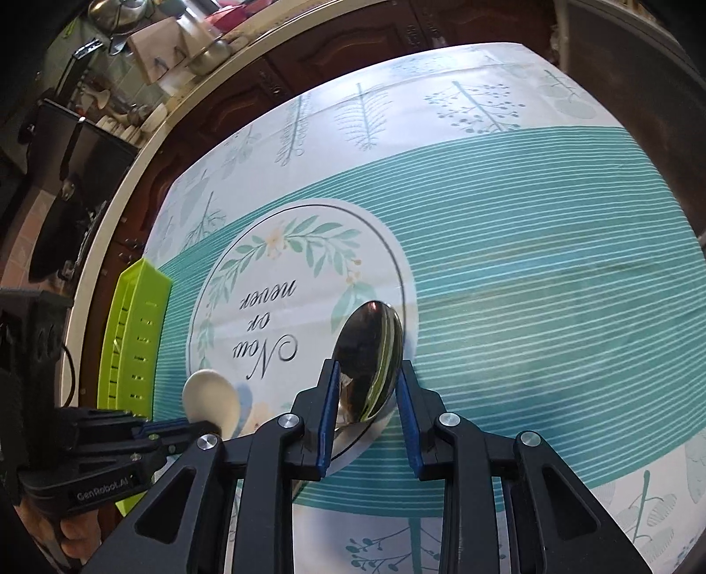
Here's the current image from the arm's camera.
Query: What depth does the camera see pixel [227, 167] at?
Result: roughly 281 mm
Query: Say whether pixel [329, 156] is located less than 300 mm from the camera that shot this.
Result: yes
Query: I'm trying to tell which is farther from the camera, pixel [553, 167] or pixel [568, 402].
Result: pixel [553, 167]
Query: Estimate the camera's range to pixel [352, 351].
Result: roughly 113 mm
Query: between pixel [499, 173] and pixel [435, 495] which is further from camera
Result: pixel [499, 173]
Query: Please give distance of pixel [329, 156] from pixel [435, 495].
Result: roughly 232 mm
